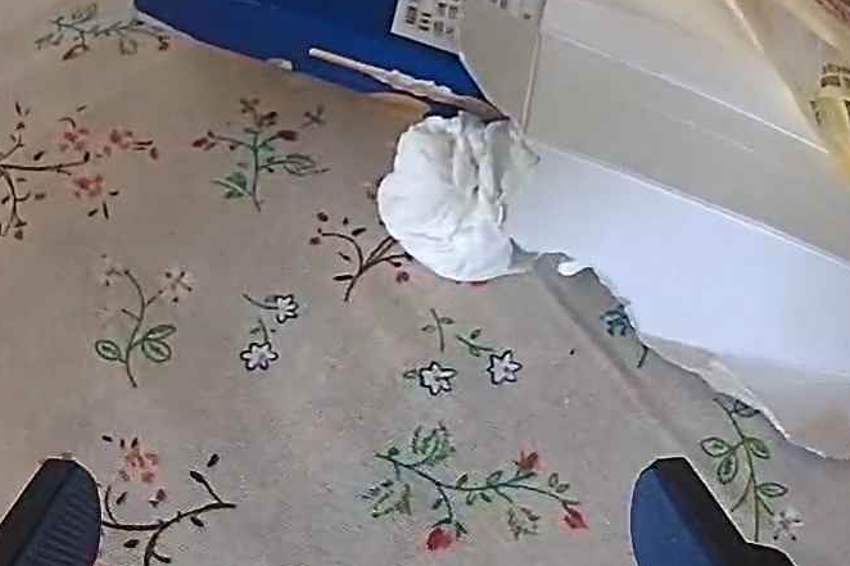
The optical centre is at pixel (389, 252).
Estimate where the crumpled white tissue is relative to the camera in 3D, returning x, y, z in millimetres with axes x right, y up, z backward.

(22, 15, -200)

